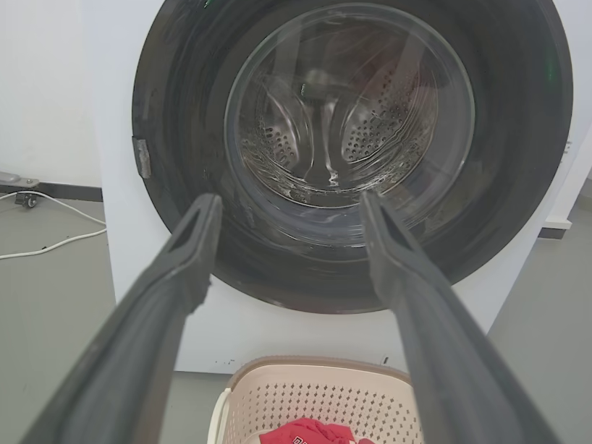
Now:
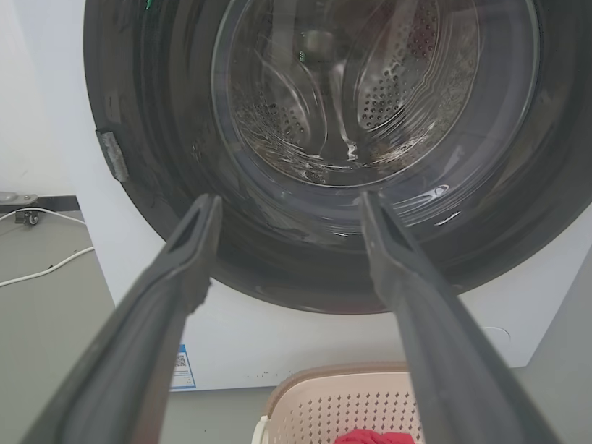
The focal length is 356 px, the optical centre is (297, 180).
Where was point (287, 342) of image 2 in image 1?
[255, 333]
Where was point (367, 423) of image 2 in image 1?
[314, 413]
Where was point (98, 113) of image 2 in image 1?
[137, 124]
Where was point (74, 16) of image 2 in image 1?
[131, 51]
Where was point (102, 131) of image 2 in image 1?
[137, 137]
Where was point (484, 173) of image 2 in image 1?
[429, 209]
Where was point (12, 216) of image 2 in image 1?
[13, 197]
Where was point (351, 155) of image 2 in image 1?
[332, 182]
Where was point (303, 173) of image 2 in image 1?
[288, 192]
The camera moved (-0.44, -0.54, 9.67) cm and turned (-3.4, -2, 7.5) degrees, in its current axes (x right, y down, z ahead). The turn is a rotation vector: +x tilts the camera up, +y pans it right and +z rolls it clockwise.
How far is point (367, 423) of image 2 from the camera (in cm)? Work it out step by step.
Match in image 1: (314, 413)
Lens distortion: small
Corrected for the turn = (314, 413) rotated by (3.4, 2, -7.5) degrees = (354, 380)
Disparity in y = 380 - 423 = -43 px
Pixels from centre = 380 - 180 = 200 px
Depth = (focal length × move down - pixels from centre × move ahead) / disparity = (356 × (-0.54) - 200 × 9.67) / (-43) = (-192.24 - 1934) / (-43) = -2126.24 / (-43) = 49.4 cm
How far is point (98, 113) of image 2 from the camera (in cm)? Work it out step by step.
Match in image 1: (137, 124)
Lens distortion: small
Corrected for the turn = (137, 124) rotated by (3.4, 2, -7.5) degrees = (143, 124)
Disparity in x = 143 - 98 = 45 px
Pixels from centre = 143 - 297 = -154 px
Depth = (focal length × move right - pixels from centre × move ahead) / disparity = (356 × (-0.44) - (-154) × 9.67) / 45 = (-156.64 - (-1489.18)) / 45 = 1332.54 / 45 = 29.6 cm
